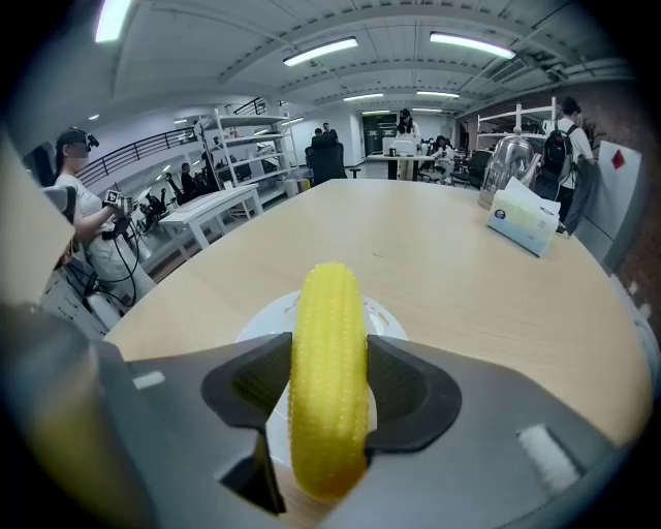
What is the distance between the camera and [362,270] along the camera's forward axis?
205 mm

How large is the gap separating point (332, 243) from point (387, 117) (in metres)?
6.659

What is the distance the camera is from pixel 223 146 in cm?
191.8

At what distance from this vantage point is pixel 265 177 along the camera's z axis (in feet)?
9.438

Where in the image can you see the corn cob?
(328, 383)

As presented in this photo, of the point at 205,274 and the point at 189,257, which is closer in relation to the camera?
the point at 205,274

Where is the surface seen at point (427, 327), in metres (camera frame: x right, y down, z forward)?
(0.092, 0.066, 0.128)

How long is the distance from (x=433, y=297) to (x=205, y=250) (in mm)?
442

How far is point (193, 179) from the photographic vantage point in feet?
8.603

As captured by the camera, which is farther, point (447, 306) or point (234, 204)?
point (234, 204)

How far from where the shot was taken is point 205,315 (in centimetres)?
16.7

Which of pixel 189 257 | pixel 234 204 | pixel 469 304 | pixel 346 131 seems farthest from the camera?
pixel 346 131

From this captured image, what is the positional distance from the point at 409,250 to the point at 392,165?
2412 millimetres

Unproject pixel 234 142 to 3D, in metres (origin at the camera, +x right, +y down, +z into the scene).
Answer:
(-1.674, -2.024, 2.094)

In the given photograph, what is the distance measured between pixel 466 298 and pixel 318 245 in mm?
225

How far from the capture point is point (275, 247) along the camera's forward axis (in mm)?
280

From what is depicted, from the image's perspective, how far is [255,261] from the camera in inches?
9.86

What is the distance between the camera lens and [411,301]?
15.4 cm
